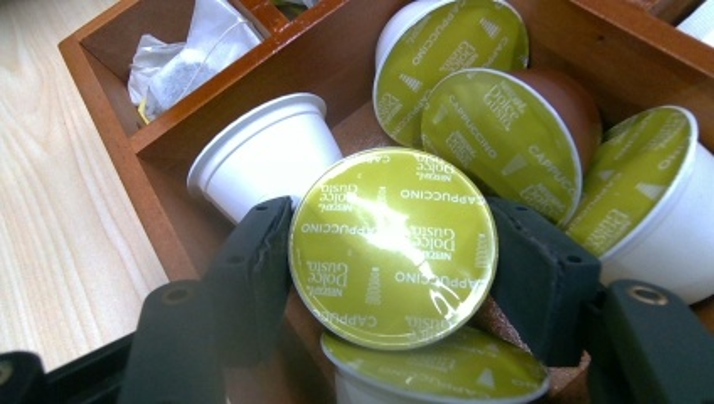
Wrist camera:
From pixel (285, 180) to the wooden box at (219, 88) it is 3.5 cm.
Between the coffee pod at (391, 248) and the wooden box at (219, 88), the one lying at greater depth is the wooden box.
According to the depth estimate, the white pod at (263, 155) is 10.5 cm from the camera.
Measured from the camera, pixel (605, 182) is 8.8 cm away.
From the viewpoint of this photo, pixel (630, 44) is 9.1 cm away.
